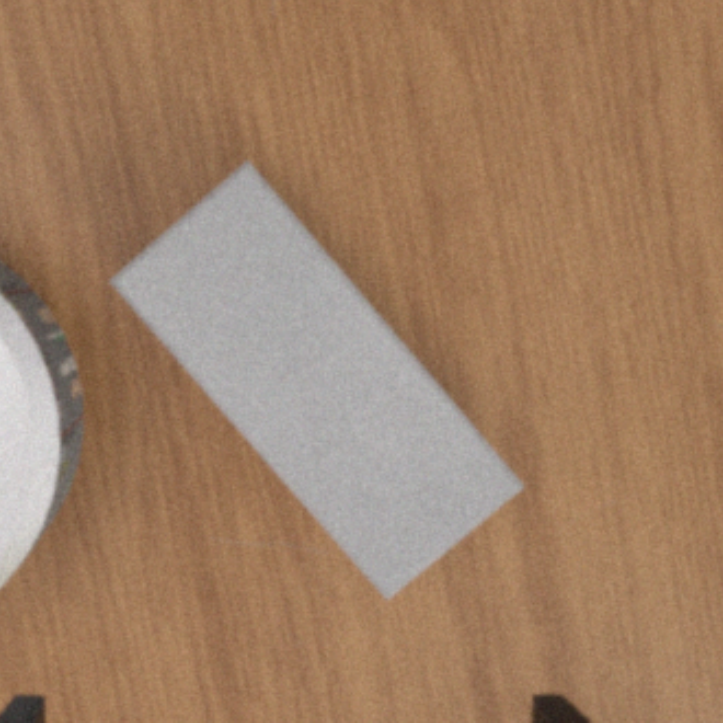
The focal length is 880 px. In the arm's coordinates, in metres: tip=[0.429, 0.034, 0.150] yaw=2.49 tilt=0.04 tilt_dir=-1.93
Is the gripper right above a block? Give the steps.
Block: pixel (316, 382)
Where the gripper would land: (273, 550)
Error right in the image ≈ 0.008 m
Error up in the image ≈ 0.042 m
Image right, in the arm's axes = (cos(yaw), sin(yaw)) = (cos(2.49), sin(2.49)) = (-0.795, 0.606)
Image up, in the arm's axes = (-sin(yaw), cos(yaw)) = (-0.606, -0.795)
Move = error right · image right + error up · image up = 0.008 · (-0.795, 0.606) + 0.042 · (-0.606, -0.795) = (-0.032, -0.029) m
Target = tip + move = (0.429, 0.034) + (-0.032, -0.029) = (0.397, 0.005) m
Distance to move = √((-0.032)² + (-0.029)²) = 0.043 m
Lined up (within 0.02 m)? 0.043 ≥ 0.02, so no
